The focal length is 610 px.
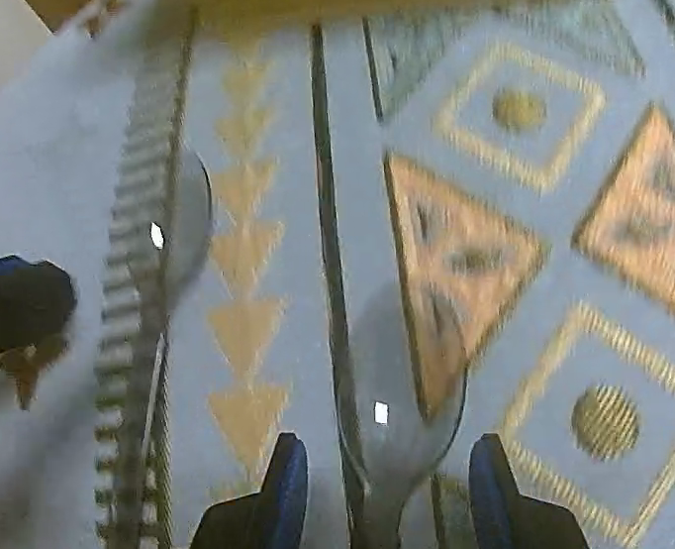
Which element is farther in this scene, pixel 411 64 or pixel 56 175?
pixel 56 175

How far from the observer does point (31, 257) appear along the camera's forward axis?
0.787 ft

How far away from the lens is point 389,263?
0.18 meters

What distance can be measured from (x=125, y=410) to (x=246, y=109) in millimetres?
119

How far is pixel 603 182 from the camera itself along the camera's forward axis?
164 millimetres

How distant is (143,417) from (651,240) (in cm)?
16.1

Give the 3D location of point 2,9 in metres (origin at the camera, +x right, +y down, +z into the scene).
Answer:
(-0.391, -0.308, 0.581)

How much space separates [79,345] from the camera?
0.680 ft

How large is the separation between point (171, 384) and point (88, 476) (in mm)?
44

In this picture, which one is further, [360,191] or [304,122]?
[304,122]

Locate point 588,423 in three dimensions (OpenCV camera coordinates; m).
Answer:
(0.061, 0.036, 0.138)

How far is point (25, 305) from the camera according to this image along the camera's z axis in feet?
0.46

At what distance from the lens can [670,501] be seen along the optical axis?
122 millimetres

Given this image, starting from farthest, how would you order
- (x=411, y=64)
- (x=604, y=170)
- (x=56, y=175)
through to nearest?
(x=56, y=175) → (x=411, y=64) → (x=604, y=170)

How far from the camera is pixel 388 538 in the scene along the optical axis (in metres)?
0.14

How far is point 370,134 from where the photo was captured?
0.656 ft

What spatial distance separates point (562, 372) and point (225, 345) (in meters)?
0.10

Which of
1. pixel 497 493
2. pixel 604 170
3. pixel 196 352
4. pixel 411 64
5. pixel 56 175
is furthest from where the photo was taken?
pixel 56 175

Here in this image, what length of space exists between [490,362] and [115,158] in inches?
7.00

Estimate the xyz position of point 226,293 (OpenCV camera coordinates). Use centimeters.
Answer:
(-3.6, 0.6, 19.2)

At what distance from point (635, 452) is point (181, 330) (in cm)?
14.0

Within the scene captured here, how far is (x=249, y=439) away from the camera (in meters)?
0.17

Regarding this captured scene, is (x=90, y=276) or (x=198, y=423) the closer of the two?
(x=198, y=423)
